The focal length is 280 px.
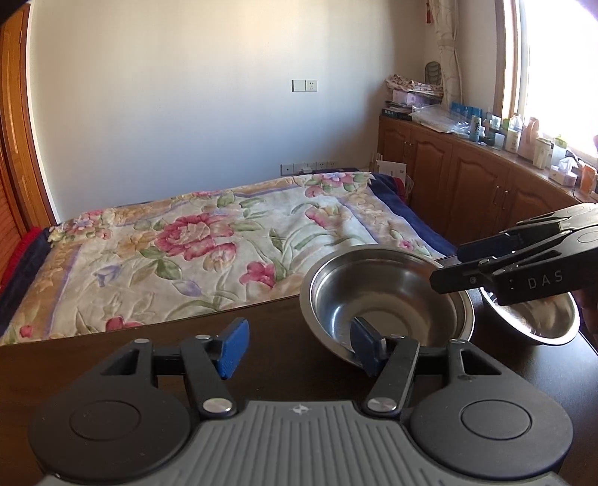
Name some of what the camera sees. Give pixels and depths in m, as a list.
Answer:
- larger bowl (385, 295): 0.216 m
- smaller bowl (538, 322): 0.207 m
- bed (187, 243): 0.775 m

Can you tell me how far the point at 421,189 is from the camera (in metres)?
1.520

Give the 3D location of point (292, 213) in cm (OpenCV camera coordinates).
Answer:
(-3.8, -16.3, 92.3)

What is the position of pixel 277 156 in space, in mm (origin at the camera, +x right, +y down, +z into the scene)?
(-163, -679, 1702)

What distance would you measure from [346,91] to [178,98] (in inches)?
41.22

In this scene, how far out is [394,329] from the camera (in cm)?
19.8

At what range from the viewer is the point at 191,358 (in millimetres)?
82

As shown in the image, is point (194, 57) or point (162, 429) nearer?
point (162, 429)

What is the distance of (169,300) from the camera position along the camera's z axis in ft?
1.944

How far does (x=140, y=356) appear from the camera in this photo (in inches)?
3.13

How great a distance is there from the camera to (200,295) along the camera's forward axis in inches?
24.15

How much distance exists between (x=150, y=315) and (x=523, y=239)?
0.654 meters

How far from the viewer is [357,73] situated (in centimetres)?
149.9

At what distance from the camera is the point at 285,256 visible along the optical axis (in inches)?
29.24

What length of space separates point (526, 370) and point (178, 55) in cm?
182.8

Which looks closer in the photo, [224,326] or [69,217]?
[224,326]

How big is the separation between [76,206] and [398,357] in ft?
6.760
